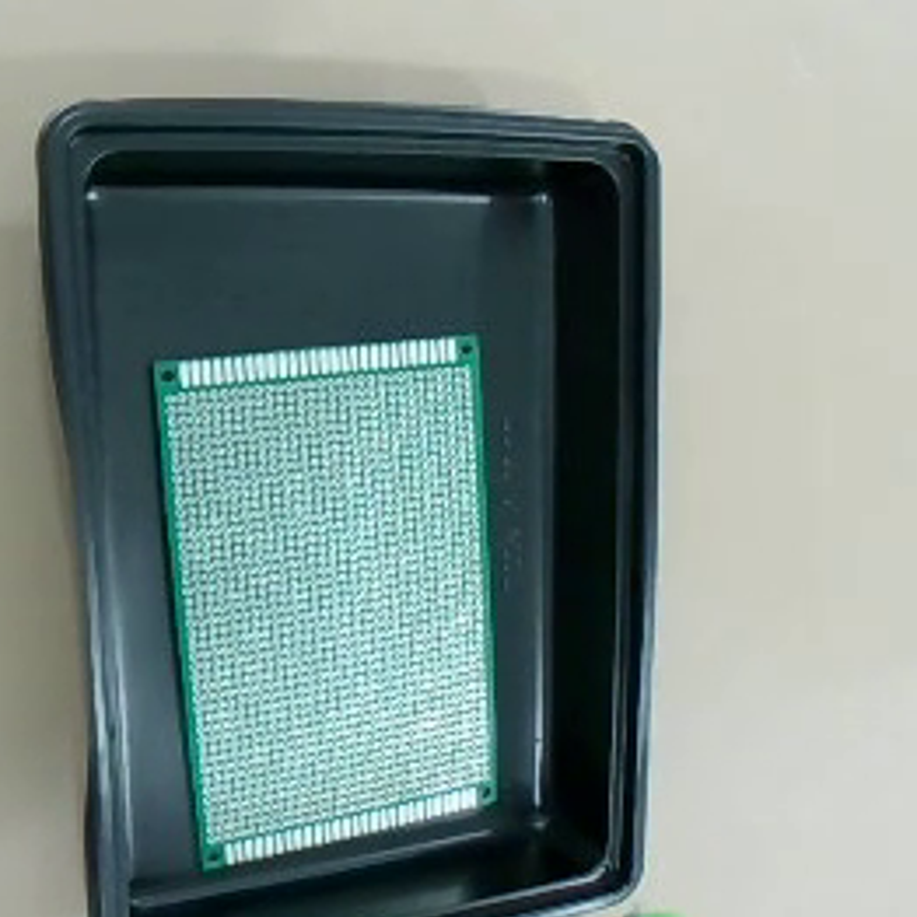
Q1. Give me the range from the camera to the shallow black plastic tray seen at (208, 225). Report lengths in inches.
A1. 10.6

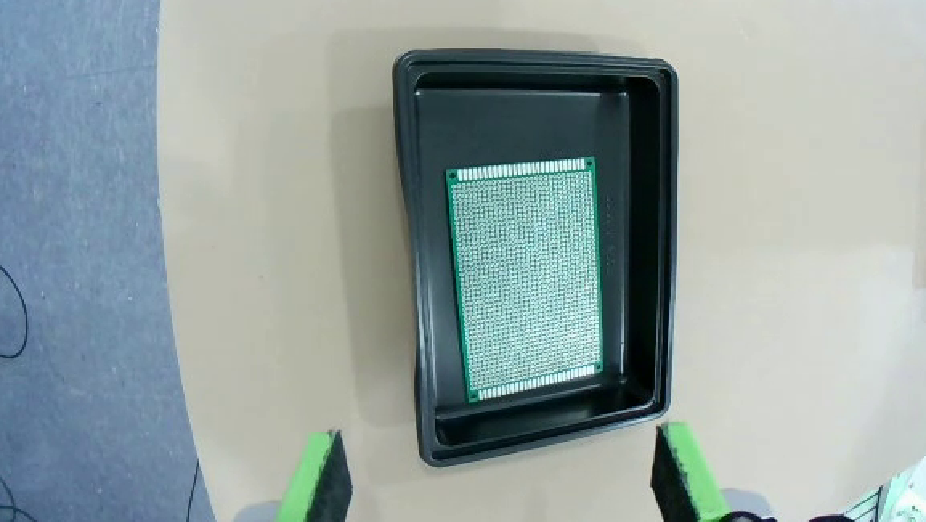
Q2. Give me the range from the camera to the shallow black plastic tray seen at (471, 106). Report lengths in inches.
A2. 10.6

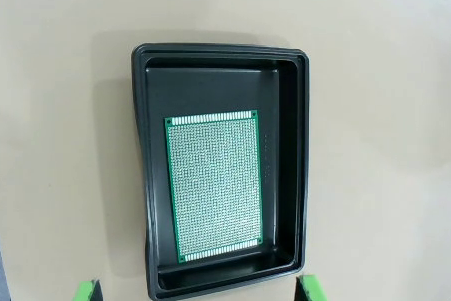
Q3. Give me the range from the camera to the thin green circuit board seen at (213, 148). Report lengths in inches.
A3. 11.3

